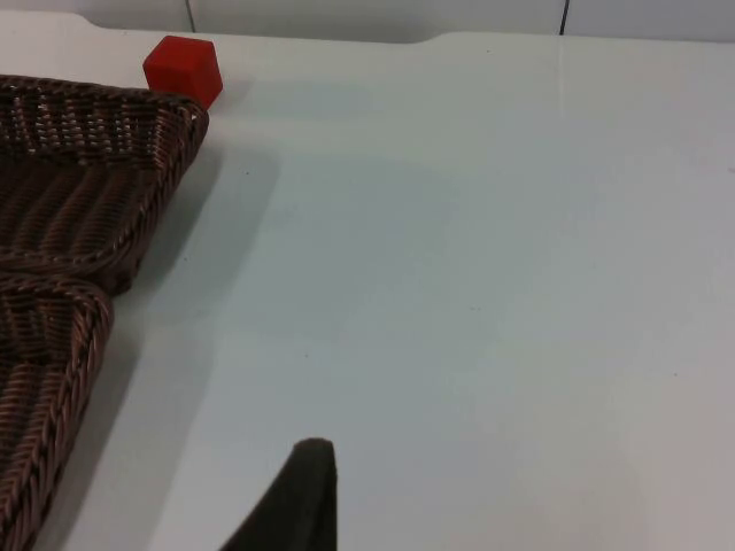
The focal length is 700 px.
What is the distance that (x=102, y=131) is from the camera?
0.576 metres

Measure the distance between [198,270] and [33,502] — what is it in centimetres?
21.3

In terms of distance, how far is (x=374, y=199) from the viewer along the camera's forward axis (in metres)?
0.572

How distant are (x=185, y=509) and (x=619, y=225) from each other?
374mm

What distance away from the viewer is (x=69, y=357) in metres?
0.459

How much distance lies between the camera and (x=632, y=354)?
46.4 cm

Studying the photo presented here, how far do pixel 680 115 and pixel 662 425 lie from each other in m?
0.330

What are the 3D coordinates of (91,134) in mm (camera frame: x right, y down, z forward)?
(-226, -132, 581)

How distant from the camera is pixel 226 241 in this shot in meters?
0.546

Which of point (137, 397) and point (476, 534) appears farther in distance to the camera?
point (137, 397)

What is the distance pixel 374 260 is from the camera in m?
0.528

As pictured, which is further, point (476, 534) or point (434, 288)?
point (434, 288)

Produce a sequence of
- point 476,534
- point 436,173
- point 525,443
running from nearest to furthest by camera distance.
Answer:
point 476,534
point 525,443
point 436,173

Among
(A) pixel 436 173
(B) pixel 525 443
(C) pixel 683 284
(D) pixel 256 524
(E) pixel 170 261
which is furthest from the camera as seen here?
(A) pixel 436 173

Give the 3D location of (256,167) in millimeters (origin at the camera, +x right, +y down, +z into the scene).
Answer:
(-94, -111, 603)

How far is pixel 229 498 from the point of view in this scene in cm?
40.8

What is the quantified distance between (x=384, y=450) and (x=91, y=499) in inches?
6.82

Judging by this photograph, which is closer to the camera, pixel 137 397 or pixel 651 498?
pixel 651 498

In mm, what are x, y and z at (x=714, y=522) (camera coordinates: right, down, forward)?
(192, 125, 389)

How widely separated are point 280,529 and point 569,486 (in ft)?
1.165

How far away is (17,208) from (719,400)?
526 mm

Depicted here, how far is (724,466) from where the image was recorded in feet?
1.346

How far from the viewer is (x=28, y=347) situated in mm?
462
